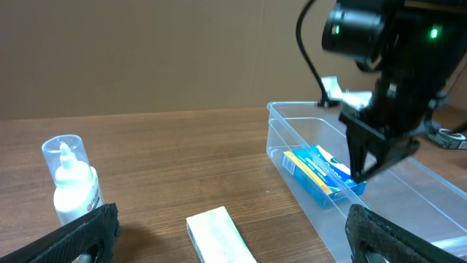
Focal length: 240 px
(1) lateral offset of the white bottle from the gripper fingers?
Solution: 5.4 inches left
(2) Would you say the container near (x=409, y=194) is less than 30 inches from the gripper's fingertips?
Solution: yes
(3) Along the approach vector, what's the offset from the TCP to the white bottle?
Solution: approximately 3.6 inches
(4) In the direction the gripper is pointing, how far off is the blue box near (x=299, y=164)?
Solution: approximately 8.5 inches
(5) do i go right to grab the blue box?
Solution: yes
